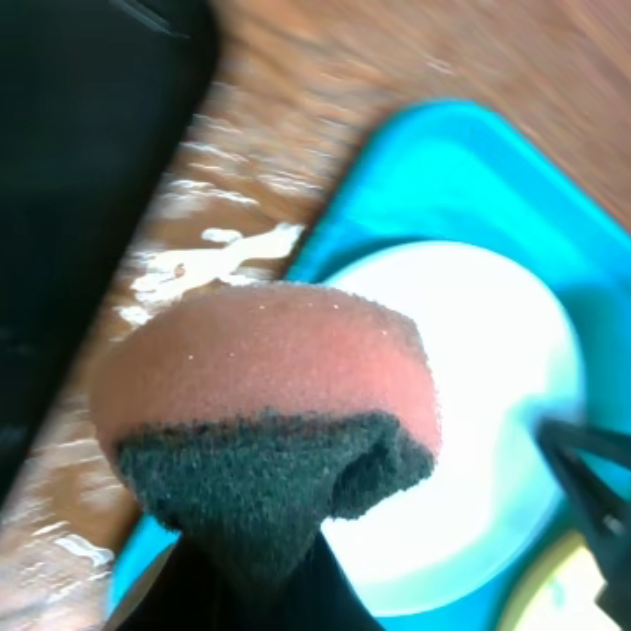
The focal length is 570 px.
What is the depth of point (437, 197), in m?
0.28
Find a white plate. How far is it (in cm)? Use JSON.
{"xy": [449, 531], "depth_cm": 31.1}
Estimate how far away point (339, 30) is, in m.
0.25
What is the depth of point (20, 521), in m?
0.25
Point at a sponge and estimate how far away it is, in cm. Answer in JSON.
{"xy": [262, 395], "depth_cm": 6.8}
